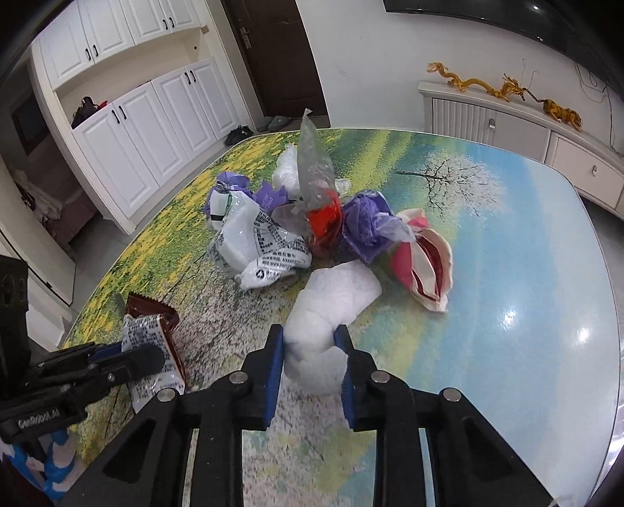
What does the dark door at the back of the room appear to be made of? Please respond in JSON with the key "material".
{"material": "wood"}
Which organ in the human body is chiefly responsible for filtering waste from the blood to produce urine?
The kidney filters waste from the blood to produce urine.
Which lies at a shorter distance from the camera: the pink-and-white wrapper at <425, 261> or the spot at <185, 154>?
That would be the pink-and-white wrapper at <425, 261>.
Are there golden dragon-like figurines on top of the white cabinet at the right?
Yes, there are.
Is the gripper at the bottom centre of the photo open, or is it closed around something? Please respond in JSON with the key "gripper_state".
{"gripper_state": "closed around something"}
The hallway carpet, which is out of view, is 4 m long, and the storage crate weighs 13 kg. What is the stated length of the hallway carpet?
The hallway carpet is stated to be 4 m long.
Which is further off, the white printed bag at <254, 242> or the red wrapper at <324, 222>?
The more distant is the white printed bag.
